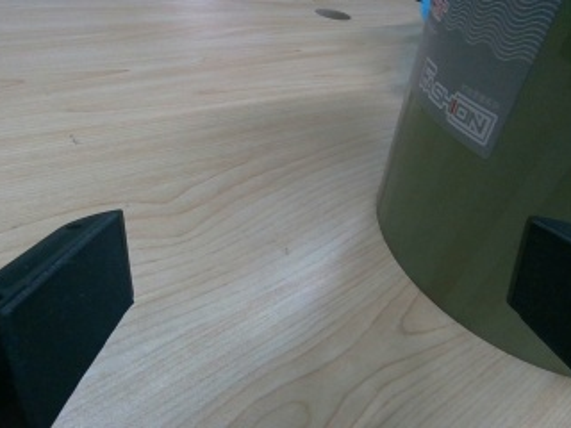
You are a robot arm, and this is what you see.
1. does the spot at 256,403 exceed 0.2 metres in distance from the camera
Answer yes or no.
No.
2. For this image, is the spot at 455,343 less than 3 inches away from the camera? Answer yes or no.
No.
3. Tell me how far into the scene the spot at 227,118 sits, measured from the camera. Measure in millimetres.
271
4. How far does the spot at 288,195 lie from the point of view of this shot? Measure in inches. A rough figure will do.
9
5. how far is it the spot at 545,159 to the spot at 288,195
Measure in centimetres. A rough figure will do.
13
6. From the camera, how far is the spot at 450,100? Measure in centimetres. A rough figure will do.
14
